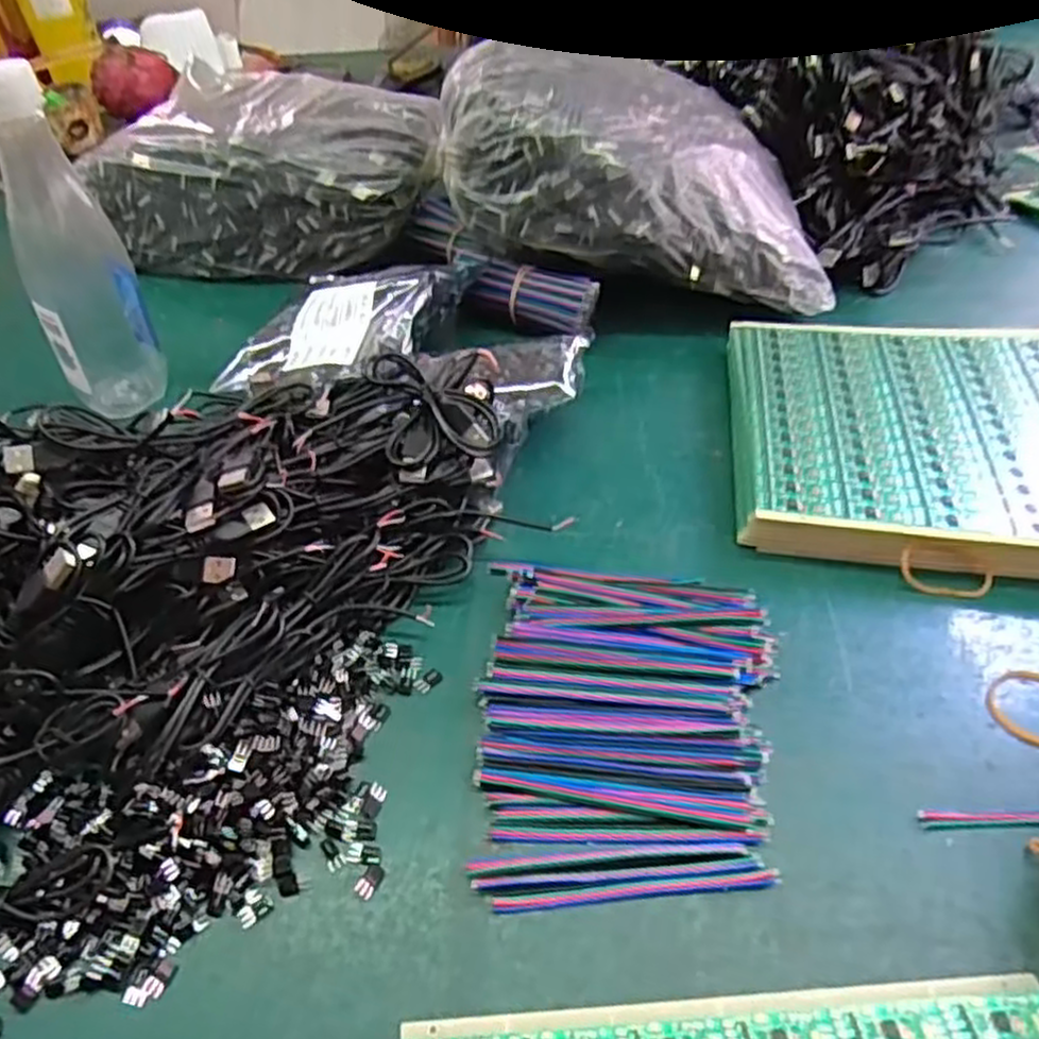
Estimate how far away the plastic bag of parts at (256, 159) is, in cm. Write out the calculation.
Edges: (75, 163), (428, 190)
Actual size ≈ 27.8 cm
Apparent size = √((428 − 75)² + (190 − 163)²) = 354 px
Focal length ≈ 820 px
Depth = focal length × actual size / apparent size = 820 × 27.8 / 354 = 64.4 cm
